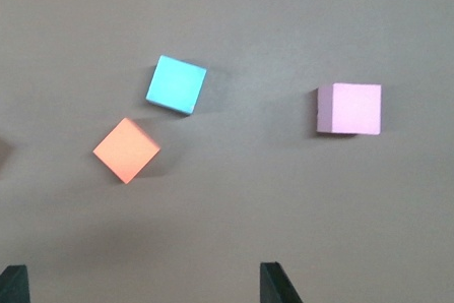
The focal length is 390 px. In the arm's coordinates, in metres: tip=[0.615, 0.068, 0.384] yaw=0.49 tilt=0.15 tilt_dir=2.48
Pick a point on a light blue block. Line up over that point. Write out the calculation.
Light blue block: at (177, 83)
Spot straight below the gripper: (178, 172)
Offset right in the picture ≈ 0.002 m
Offset up in the picture ≈ 0.117 m
Picture right, in the arm's axes = (cos(yaw), sin(yaw)) = (cos(0.49), sin(0.49)) = (0.882, 0.471)
Picture up, in the arm's axes = (-sin(yaw), cos(yaw)) = (-0.471, 0.882)
Move = offset right × picture right + offset up × picture up = 0.002 × (0.882, 0.471) + 0.117 × (-0.471, 0.882) = (-0.053, 0.104) m
Goal = tip + move = (0.615, 0.068) + (-0.053, 0.104) = (0.562, 0.172) m
Distance to move = √((-0.053)² + 0.104²) = 0.117 m
Lined up to begin with (within 0.02 m)? 0.117 ≥ 0.02, so no
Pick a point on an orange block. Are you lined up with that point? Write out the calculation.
Orange block: at (127, 149)
Spot straight below the gripper: (178, 172)
Offset right in the picture ≈ -0.061 m
Offset up in the picture ≈ 0.035 m
Picture right, in the arm's axes = (cos(yaw), sin(yaw)) = (cos(0.49), sin(0.49)) = (0.882, 0.471)
Picture up, in the arm's axes = (-sin(yaw), cos(yaw)) = (-0.471, 0.882)
Move = offset right × picture right + offset up × picture up = -0.061 × (0.882, 0.471) + 0.035 × (-0.471, 0.882) = (-0.070, 0.002) m
Goal = tip + move = (0.615, 0.068) + (-0.070, 0.002) = (0.545, 0.070) m
Distance to move = √((-0.070)² + 0.002²) = 0.070 m
Lined up (within 0.02 m)? 0.070 ≥ 0.02, so no
